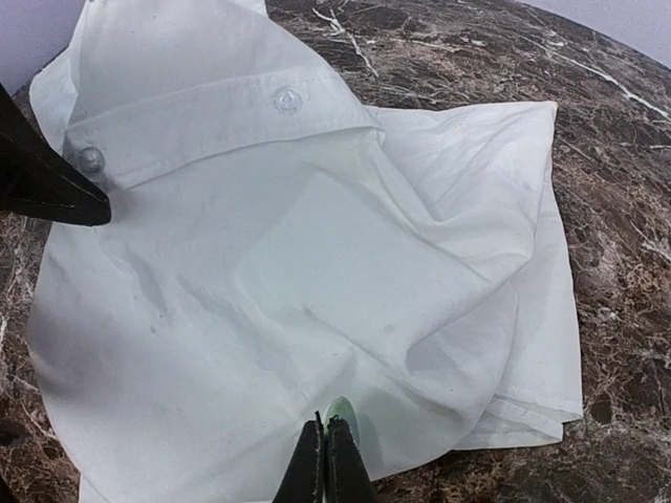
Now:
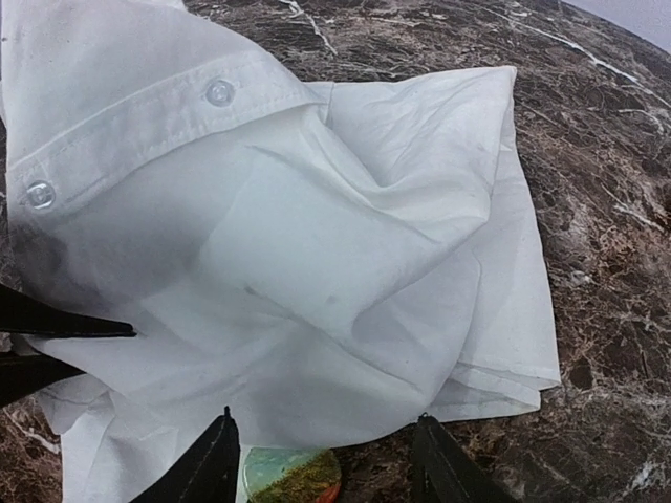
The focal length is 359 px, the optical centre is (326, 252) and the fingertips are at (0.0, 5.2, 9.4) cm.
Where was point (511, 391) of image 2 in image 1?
[535, 422]
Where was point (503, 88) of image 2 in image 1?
[547, 126]
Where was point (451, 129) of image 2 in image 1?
[500, 167]
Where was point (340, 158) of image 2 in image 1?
[396, 187]
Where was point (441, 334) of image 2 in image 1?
[482, 366]
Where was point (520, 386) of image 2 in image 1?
[545, 418]
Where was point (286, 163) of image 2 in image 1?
[344, 185]
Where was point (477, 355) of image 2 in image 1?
[507, 387]
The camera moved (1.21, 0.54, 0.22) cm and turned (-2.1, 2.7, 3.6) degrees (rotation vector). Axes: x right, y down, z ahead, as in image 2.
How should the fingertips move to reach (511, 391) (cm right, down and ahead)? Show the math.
Match in image 1: (535, 422)
Lens distortion: too large to triangulate
Depth by eye ≈ 13.8 cm
Right of the camera ≈ 8.3 cm
Down from the camera ≈ 6.2 cm
From the fingertips = (right, down, depth) − fingertips = (8.3, 6.2, 13.8) − (0.0, 5.2, 9.4) = (8.3, 1.0, 4.4) cm
Would the fingertips close on that exact spot? no
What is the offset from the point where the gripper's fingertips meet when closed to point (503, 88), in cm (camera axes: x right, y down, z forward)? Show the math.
Match in image 1: (547, 126)
Lens distortion: too large to triangulate
Depth by eye ≈ 14.5 cm
Right of the camera ≈ 8.5 cm
Down from the camera ≈ -7.8 cm
From the fingertips = (right, down, depth) − fingertips = (8.5, -7.8, 14.5) − (0.0, 5.2, 9.4) = (8.5, -13.0, 5.1) cm
Would the fingertips close on that exact spot? no
